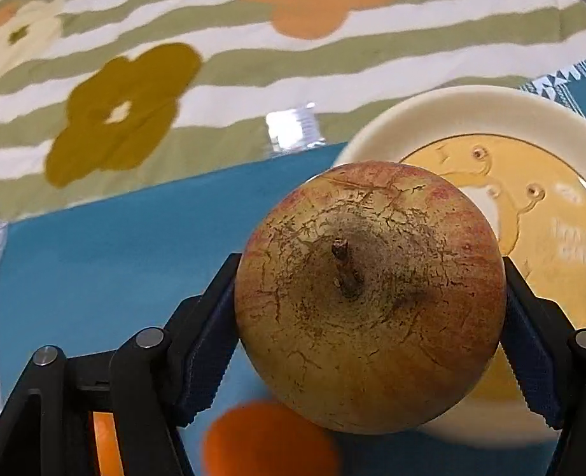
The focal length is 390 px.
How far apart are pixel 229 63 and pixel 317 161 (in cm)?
37.4

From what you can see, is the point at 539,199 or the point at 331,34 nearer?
the point at 539,199

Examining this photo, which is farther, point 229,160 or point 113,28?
point 113,28

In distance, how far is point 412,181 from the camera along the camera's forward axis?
9.5cm

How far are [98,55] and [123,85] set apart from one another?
0.133 m

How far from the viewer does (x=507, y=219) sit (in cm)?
20.0

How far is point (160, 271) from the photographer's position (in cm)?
23.0

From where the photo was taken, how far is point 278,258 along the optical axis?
0.315 ft

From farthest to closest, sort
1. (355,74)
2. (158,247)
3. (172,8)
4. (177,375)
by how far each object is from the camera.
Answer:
(172,8) → (355,74) → (158,247) → (177,375)

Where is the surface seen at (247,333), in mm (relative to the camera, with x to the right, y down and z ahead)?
(-12, 25, 99)

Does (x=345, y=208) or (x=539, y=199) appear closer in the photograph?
(x=345, y=208)

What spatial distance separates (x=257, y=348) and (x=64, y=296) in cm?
20.0

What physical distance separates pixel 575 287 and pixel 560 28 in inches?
21.18

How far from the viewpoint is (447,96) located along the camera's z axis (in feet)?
0.672

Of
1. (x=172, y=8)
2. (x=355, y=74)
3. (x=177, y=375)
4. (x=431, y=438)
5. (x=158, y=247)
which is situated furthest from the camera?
(x=172, y=8)

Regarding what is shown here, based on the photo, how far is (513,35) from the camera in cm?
47.3

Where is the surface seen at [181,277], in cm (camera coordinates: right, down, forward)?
(-6.7, 2.5, 22.7)

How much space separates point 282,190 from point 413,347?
17.0 centimetres

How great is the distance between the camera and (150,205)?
250 millimetres

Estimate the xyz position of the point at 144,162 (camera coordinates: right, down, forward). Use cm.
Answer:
(-19.5, -8.8, 47.8)

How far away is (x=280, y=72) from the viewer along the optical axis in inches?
20.75

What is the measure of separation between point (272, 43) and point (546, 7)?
18.57 inches

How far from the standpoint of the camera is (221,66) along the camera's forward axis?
1.754 ft
